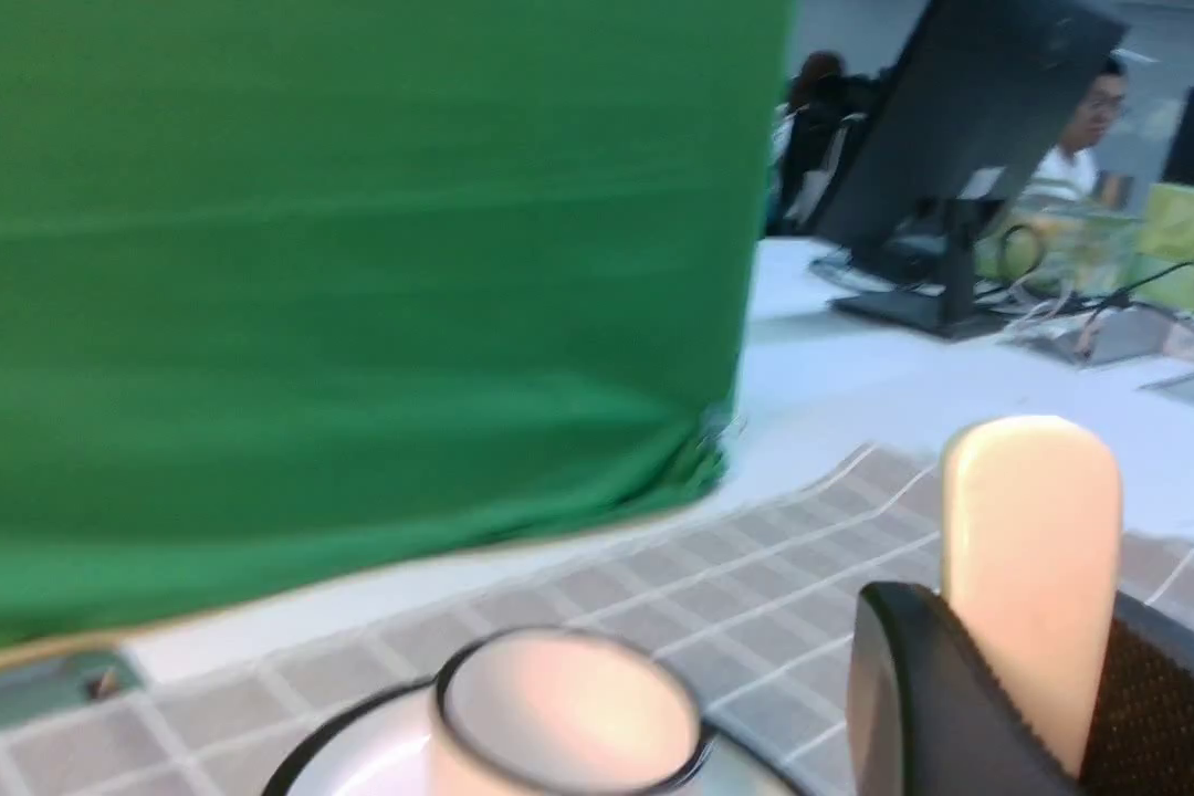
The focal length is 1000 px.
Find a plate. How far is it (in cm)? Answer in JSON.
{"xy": [358, 758], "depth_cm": 32.8}
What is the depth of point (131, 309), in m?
0.377
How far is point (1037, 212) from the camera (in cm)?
151.3
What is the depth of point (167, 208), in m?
0.372
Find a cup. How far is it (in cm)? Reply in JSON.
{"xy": [565, 716], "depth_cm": 28.6}
